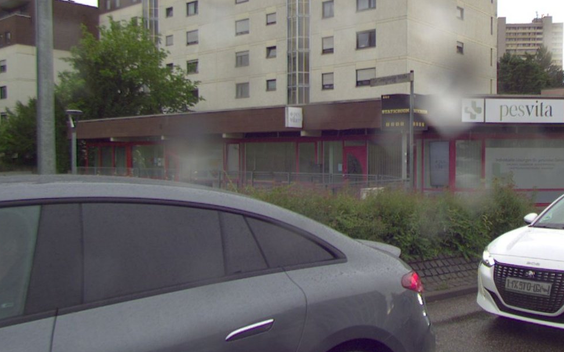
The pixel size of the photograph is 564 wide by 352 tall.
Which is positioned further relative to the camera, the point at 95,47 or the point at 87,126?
the point at 95,47

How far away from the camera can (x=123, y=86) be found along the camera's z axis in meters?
41.4

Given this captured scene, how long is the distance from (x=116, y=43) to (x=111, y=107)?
4.26 meters

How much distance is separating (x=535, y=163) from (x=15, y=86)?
184ft

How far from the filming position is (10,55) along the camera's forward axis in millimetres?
62785

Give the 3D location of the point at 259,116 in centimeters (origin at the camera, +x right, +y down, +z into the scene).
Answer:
(-100, -259, 2638)

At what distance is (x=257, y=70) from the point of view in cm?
5021

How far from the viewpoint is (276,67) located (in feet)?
160

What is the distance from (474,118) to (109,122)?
75.7 ft

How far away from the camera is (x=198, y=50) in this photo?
2198 inches

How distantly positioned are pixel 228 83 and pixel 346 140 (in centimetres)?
2821

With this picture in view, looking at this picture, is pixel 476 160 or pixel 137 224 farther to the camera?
pixel 476 160

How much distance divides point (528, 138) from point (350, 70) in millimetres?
23259

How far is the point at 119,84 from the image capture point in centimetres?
4091

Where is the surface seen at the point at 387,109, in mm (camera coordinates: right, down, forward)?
(3093, -1878, 16634)

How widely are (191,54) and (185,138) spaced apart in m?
26.3

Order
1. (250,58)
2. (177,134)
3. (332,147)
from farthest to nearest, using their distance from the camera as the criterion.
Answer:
1. (250,58)
2. (177,134)
3. (332,147)

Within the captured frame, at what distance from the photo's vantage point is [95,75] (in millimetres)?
39862

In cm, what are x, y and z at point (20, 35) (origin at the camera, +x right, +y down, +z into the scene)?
(-2676, -1397, 6235)

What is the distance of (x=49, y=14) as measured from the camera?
6063 mm

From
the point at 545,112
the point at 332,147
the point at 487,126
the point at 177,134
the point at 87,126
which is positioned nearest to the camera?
the point at 545,112

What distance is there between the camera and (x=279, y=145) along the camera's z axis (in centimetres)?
2745

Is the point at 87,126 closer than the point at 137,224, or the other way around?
the point at 137,224
